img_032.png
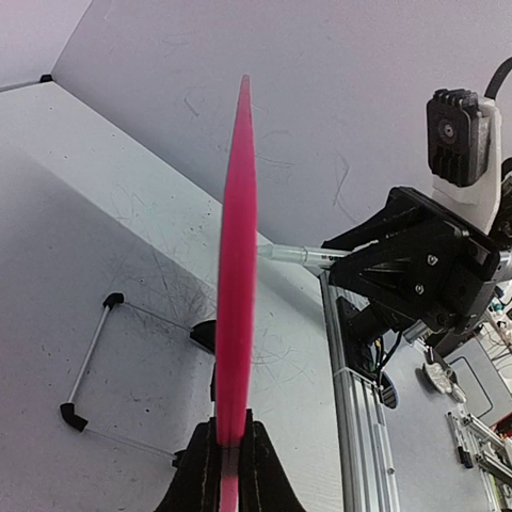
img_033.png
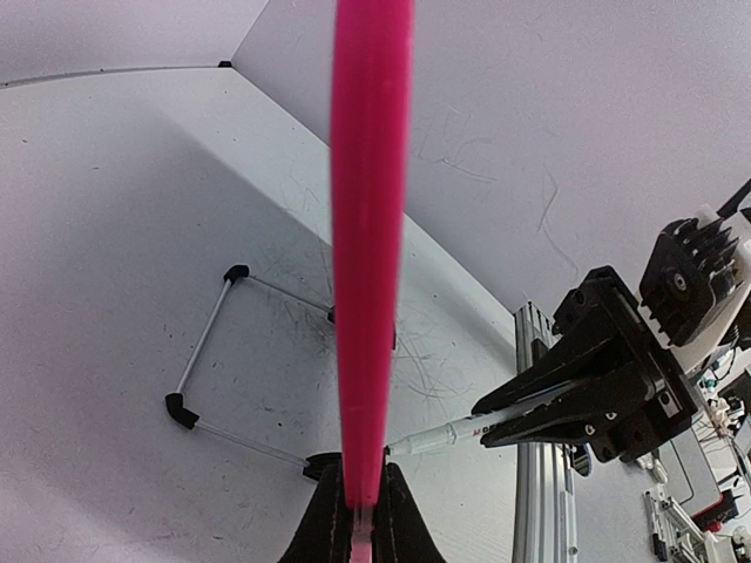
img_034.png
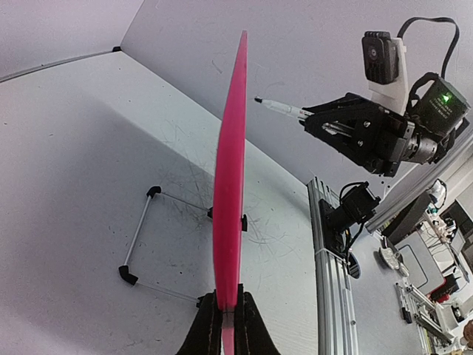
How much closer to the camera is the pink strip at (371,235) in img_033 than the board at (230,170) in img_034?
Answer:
2.5 cm.
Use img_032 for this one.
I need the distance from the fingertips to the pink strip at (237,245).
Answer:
Approximately 6.1 cm.
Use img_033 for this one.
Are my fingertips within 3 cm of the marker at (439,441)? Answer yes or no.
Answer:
No.
